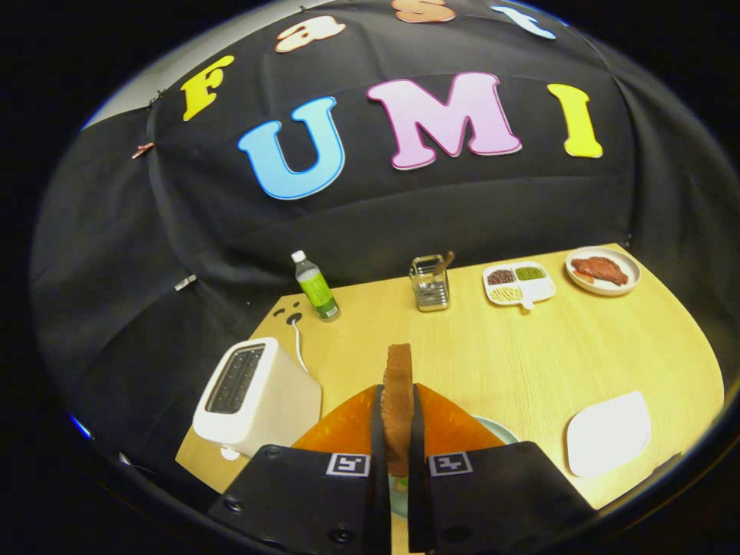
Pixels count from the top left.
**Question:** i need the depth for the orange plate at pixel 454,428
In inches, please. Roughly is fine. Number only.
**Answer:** 3

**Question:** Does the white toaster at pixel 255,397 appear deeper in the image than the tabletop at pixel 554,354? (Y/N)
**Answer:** N

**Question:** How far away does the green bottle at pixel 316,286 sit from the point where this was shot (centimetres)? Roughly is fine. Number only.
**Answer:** 62

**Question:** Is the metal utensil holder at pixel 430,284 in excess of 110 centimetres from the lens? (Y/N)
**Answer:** N

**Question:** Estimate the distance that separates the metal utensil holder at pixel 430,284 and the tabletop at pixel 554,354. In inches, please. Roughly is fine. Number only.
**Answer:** 12

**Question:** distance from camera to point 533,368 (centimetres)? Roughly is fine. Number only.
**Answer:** 32

